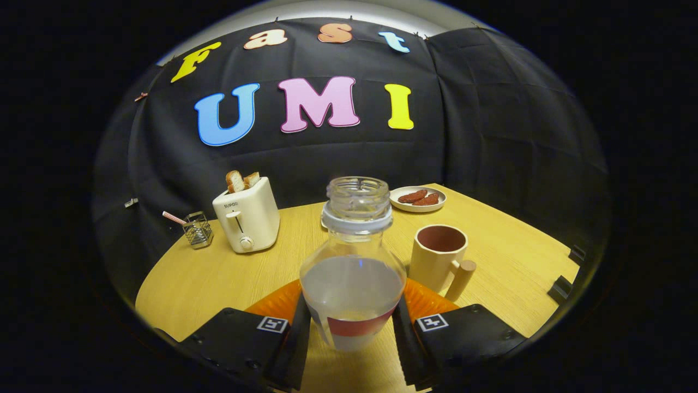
Relative to the camera, the coaster near (x=325, y=219) sits at a depth of 8.3 cm.
From the bottle near (x=353, y=261) to the coaster near (x=325, y=219) it is 2.8 cm.
The camera depth at the bottle near (x=353, y=261) is 8.5 cm.
When pixel (x=336, y=86) and pixel (x=371, y=319) are compared by distance to the camera, the closer is pixel (x=371, y=319).
Seen from the camera, pixel (x=247, y=234) lies at a depth of 34.6 cm.
From the look of it, pixel (x=478, y=115) is 71.5 cm from the camera.
